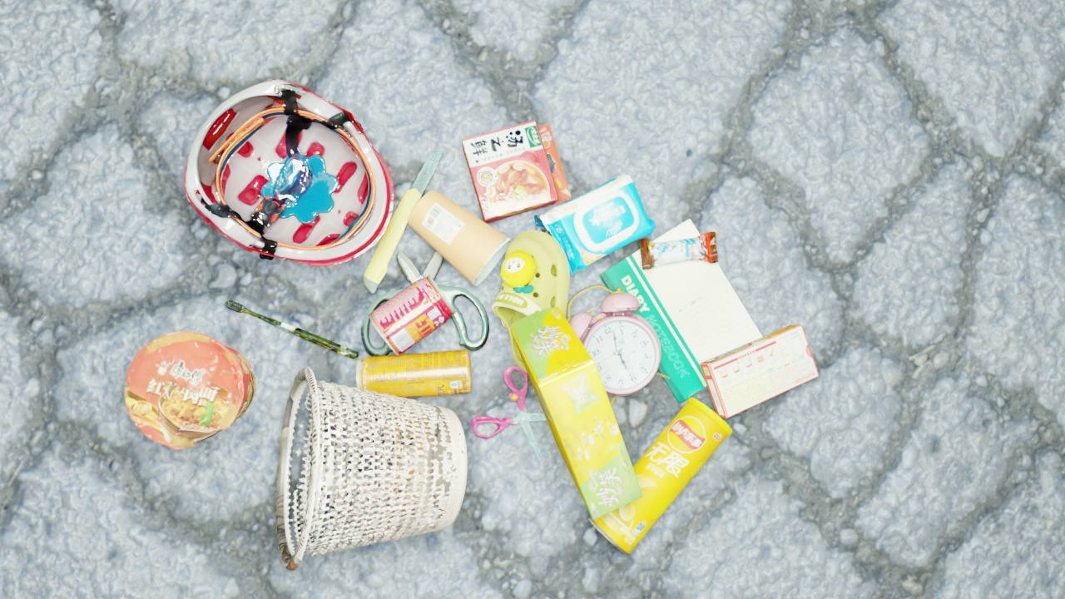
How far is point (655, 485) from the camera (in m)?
0.967
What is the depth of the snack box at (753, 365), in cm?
102.4
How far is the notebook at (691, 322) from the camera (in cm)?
104.9
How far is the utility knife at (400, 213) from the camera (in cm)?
102.4
